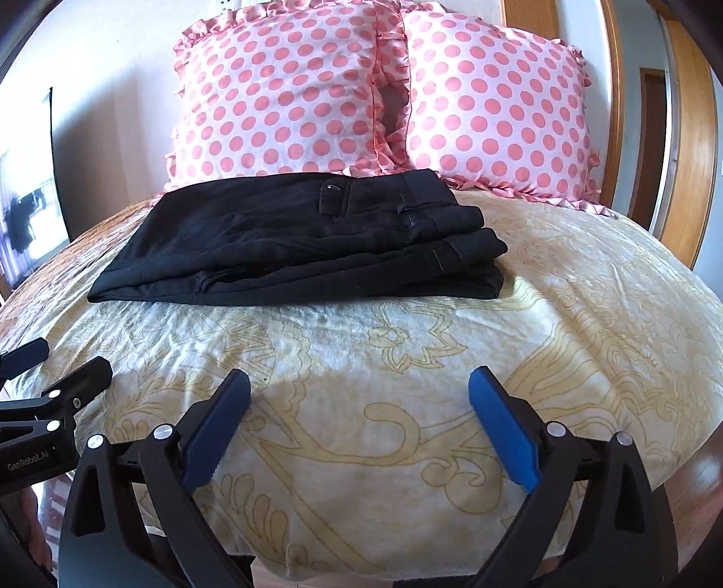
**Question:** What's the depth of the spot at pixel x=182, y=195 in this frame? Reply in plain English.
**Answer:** Maybe 0.272 m.

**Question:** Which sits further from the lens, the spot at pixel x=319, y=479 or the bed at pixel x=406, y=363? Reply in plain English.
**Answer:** That would be the bed at pixel x=406, y=363.

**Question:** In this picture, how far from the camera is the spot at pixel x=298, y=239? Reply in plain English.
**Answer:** Around 0.163 m.

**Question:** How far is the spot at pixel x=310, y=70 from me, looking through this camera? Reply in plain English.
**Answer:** Roughly 0.395 m from the viewpoint.

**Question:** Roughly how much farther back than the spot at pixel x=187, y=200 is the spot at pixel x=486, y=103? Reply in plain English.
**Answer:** 0.090 m behind.

